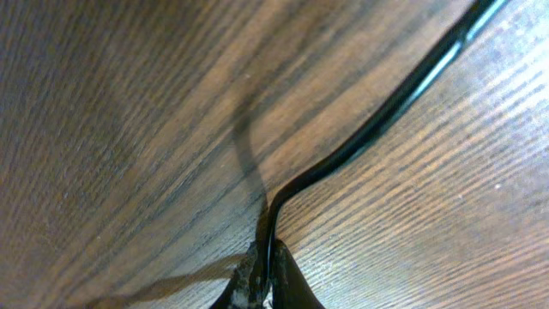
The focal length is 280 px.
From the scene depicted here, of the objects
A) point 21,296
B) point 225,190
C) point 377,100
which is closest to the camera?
point 377,100

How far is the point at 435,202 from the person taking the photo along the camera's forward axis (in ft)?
0.255

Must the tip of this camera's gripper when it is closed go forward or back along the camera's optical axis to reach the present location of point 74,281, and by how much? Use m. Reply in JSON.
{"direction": "forward", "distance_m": 0.032}

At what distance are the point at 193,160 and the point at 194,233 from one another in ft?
0.099

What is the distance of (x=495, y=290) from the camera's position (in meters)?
0.088

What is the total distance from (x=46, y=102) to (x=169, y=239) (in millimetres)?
60

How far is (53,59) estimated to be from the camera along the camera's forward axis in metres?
0.079

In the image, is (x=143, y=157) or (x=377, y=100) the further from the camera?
(x=143, y=157)

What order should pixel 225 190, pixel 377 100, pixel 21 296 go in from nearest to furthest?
pixel 377 100 → pixel 225 190 → pixel 21 296

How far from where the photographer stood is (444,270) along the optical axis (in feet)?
0.287

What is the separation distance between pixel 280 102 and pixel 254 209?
3.6 cm

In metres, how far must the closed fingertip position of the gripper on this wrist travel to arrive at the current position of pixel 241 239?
0.012

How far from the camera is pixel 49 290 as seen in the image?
0.134m

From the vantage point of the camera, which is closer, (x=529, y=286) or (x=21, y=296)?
(x=529, y=286)

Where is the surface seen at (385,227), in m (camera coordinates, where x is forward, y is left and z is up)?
(0.084, -0.035, -0.022)

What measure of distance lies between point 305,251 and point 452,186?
1.91 inches

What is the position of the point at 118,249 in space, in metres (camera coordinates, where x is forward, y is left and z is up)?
(0.111, 0.062, -0.039)

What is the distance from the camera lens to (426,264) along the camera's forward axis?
88 millimetres

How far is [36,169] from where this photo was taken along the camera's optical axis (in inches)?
3.93

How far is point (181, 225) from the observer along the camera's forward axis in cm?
9.9

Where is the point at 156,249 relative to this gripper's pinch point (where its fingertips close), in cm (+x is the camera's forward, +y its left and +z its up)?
(1.2, 4.4, -0.2)

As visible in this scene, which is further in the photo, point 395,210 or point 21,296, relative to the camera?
point 21,296

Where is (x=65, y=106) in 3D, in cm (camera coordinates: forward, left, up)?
(8.6, 6.4, 1.4)

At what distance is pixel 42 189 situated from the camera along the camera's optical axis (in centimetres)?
10.4

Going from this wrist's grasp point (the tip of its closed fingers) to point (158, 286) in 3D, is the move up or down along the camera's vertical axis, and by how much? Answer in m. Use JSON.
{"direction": "down", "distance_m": 0.022}

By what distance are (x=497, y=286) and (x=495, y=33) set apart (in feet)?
0.251

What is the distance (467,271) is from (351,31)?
3.20 inches
